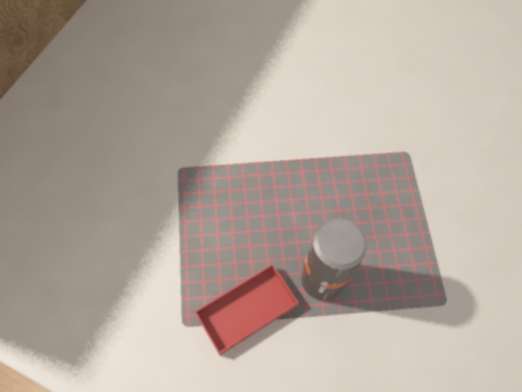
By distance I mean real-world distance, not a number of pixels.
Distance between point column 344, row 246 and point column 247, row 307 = 16 centimeters
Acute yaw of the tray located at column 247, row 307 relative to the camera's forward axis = 54 deg
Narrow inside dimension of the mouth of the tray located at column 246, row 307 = 5 centimeters
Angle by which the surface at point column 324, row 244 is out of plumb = 88 deg
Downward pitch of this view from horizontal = 65 deg
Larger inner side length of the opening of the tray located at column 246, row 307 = 10 centimeters
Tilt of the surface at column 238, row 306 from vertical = 90 deg
